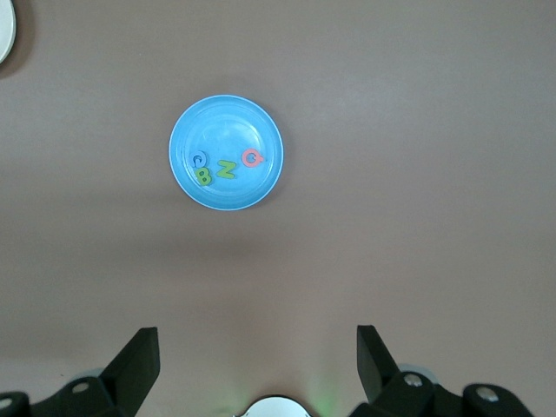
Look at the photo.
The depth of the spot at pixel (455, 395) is 10.4 centimeters.
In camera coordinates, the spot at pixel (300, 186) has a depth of 61.2 centimeters.
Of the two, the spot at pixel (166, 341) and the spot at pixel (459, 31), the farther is the spot at pixel (166, 341).
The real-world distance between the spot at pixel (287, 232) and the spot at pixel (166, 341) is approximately 34.0 centimeters.
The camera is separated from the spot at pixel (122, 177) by 61.7 centimeters.
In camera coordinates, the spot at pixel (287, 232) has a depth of 63.1 centimeters.
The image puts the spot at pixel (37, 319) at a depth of 68.3 centimeters.
